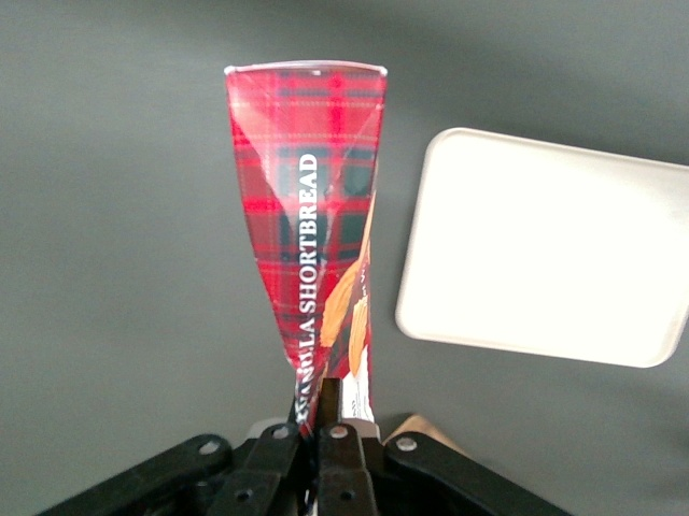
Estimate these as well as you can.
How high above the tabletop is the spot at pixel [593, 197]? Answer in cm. 0.0 cm
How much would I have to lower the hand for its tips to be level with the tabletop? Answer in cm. 36.5 cm
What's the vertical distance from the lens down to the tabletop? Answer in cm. 51.2 cm
